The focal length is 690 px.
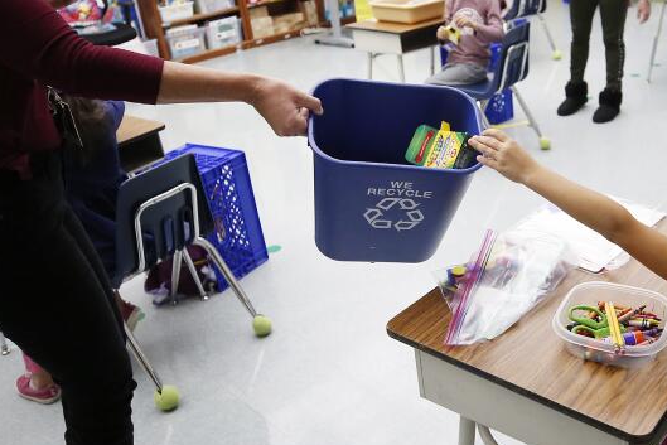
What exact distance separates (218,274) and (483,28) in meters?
2.04

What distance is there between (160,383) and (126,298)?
81 centimetres

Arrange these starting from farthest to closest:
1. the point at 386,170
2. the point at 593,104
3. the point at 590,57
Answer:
the point at 590,57 > the point at 593,104 > the point at 386,170

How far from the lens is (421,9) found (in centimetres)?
423

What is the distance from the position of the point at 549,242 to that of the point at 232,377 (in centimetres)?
146

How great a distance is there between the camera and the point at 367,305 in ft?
9.20

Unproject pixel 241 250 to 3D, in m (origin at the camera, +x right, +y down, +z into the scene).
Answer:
(-0.38, 0.12, 3.16)

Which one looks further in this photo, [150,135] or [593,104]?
[593,104]

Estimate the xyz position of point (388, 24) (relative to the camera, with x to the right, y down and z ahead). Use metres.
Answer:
(0.36, -1.24, 4.30)

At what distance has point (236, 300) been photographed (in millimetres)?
3015

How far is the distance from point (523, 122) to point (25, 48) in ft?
12.5

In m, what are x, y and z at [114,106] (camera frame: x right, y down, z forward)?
(-0.78, -0.43, 2.69)

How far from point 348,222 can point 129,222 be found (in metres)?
1.32

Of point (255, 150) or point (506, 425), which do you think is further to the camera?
point (255, 150)

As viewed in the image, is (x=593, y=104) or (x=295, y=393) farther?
(x=593, y=104)

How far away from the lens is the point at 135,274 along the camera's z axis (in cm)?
241

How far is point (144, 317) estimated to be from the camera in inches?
119

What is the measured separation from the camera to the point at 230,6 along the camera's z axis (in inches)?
290

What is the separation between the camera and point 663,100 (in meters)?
4.52

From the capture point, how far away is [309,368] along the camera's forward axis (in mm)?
2516

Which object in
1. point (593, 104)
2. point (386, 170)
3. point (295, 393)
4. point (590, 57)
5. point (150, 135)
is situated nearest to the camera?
point (386, 170)

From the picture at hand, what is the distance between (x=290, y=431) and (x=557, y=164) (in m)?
2.27

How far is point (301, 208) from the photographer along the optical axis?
3.78 metres
